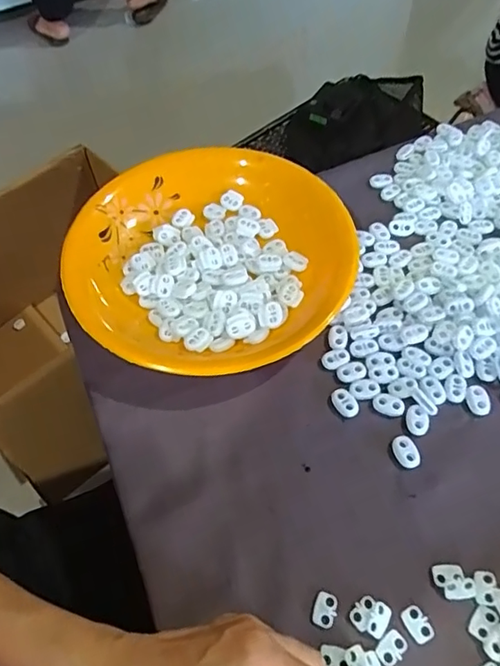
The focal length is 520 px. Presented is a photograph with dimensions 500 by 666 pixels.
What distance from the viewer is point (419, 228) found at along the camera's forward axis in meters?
0.490

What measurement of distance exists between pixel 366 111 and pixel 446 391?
1.919ft

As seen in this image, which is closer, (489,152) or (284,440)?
(284,440)

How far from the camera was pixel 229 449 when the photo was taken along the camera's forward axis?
1.252 ft

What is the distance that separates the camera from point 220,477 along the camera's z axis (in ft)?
1.220

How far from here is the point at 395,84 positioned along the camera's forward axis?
2.839 feet

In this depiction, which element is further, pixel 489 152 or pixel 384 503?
pixel 489 152

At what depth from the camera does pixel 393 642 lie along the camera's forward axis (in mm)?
320

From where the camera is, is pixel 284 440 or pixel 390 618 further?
pixel 284 440

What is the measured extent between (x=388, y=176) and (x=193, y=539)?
1.272 ft

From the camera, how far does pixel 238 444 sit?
15.10 inches

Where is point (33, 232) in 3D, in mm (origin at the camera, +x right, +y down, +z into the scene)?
(-412, -192, 961)

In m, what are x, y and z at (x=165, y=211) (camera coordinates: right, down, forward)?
(-0.083, -0.119, 0.501)

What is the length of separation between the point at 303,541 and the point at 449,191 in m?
0.349

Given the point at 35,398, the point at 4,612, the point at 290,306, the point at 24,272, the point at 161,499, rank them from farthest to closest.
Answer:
the point at 24,272, the point at 35,398, the point at 290,306, the point at 161,499, the point at 4,612

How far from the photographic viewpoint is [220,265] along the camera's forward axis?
450 mm

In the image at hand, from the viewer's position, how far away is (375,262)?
1.540 ft

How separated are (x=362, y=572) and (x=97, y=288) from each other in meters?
0.292

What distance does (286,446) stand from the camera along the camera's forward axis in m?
0.383

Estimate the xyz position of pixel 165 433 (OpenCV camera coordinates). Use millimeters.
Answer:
(-64, 75, 389)

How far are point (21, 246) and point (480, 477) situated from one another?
2.905 feet

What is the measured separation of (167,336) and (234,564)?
171 millimetres

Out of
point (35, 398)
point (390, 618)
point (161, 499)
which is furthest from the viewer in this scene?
point (35, 398)
